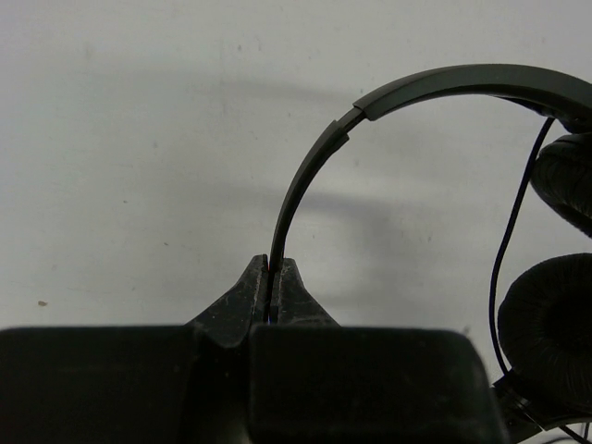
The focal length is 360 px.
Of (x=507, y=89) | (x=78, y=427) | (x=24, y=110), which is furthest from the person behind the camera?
(x=24, y=110)

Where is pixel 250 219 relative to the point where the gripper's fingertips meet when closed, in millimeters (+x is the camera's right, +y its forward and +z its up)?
(-26, 144, 21)

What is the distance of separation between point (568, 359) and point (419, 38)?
273mm

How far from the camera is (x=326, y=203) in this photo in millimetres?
298

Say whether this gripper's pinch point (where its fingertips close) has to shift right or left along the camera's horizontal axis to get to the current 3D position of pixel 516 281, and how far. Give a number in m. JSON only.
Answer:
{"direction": "right", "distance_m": 0.115}

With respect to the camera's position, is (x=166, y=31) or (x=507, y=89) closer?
(x=507, y=89)

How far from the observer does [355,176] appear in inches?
11.86

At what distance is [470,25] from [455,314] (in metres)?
0.25

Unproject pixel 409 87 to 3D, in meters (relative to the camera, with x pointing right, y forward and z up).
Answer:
(0.034, 0.102, 0.039)

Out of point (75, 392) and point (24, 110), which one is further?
point (24, 110)

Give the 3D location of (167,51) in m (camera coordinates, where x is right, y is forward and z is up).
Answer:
(-0.100, 0.297, 0.144)

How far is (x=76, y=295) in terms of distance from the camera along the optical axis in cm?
28.2

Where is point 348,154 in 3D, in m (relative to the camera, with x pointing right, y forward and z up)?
(0.049, 0.302, 0.059)

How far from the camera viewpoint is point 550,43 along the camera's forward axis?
12.55 inches

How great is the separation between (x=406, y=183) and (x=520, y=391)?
0.18 meters

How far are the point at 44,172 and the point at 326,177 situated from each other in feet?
0.74

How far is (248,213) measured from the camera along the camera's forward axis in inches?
11.57

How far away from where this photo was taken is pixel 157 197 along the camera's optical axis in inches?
11.42

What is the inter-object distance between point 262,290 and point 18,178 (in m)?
0.28

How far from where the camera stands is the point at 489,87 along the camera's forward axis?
0.10 meters

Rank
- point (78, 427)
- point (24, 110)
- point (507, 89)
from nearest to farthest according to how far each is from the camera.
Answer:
point (78, 427) < point (507, 89) < point (24, 110)

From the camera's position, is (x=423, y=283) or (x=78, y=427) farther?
(x=423, y=283)

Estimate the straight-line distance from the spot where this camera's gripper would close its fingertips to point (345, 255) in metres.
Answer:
0.16

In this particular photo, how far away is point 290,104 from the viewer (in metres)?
0.30

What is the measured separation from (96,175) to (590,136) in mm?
305

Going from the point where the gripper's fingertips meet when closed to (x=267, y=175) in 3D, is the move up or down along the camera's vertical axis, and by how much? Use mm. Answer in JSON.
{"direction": "up", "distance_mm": 58}

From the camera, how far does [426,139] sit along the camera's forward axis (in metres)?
0.31
